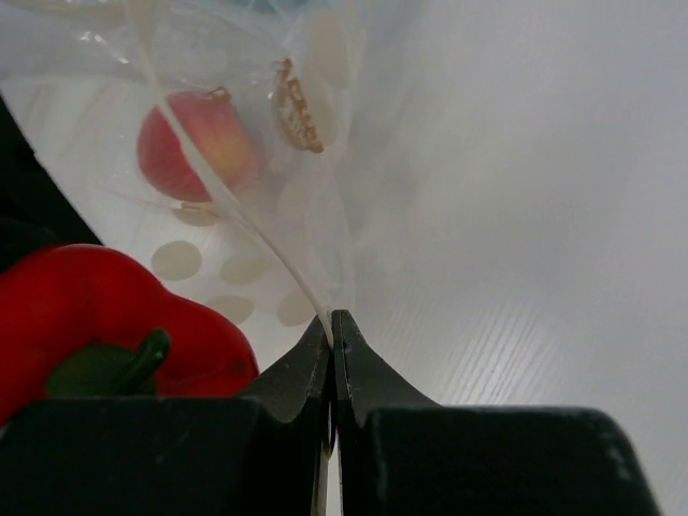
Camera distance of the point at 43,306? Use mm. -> 84
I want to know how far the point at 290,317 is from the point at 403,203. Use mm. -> 118
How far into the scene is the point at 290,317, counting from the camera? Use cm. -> 31.4
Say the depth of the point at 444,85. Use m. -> 0.297
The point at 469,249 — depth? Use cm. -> 29.2
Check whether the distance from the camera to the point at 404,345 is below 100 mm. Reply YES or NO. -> NO.
